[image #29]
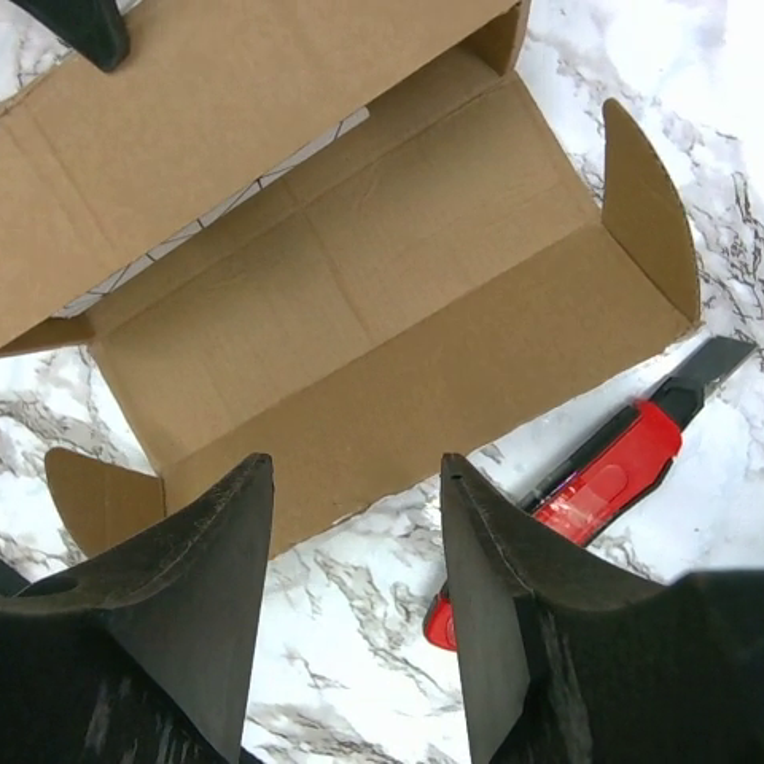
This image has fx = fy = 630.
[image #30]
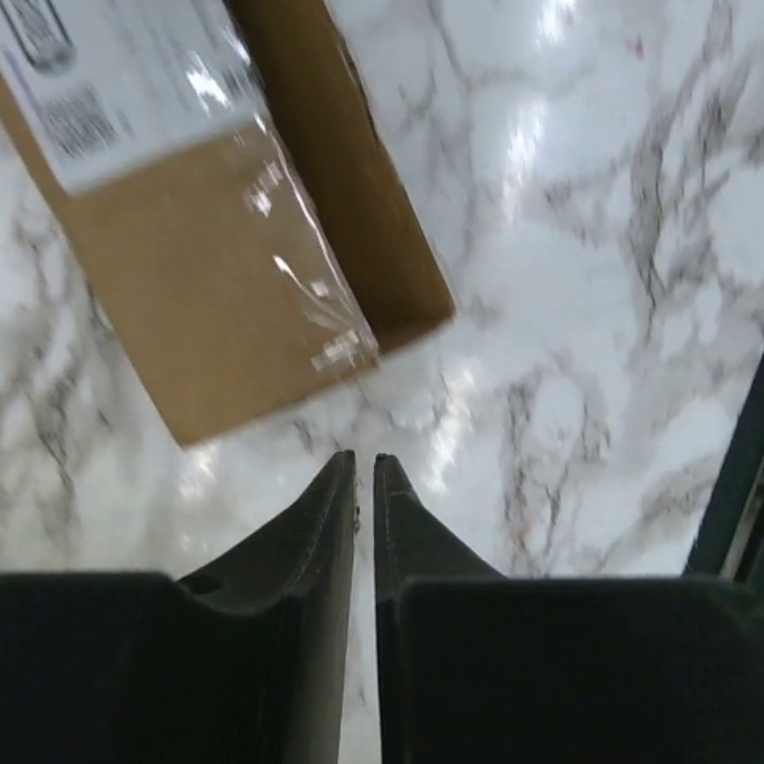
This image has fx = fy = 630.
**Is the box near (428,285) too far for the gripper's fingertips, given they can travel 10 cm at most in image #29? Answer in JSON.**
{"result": true}

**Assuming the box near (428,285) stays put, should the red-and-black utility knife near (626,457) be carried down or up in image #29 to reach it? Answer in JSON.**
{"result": "up"}

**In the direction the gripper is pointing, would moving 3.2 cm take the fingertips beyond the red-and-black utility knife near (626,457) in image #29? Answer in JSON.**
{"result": false}

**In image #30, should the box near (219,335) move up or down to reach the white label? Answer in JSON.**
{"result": "up"}

